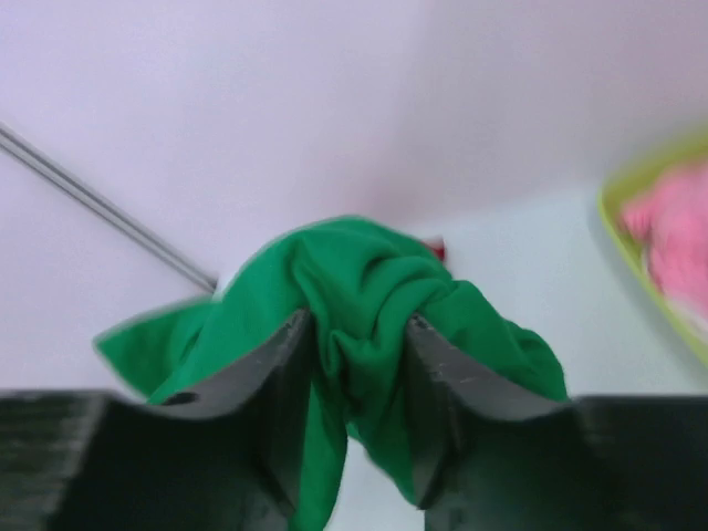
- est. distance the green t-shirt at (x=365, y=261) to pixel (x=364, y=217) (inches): 27
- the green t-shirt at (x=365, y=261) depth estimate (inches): 6
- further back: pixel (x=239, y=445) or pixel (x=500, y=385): pixel (x=500, y=385)
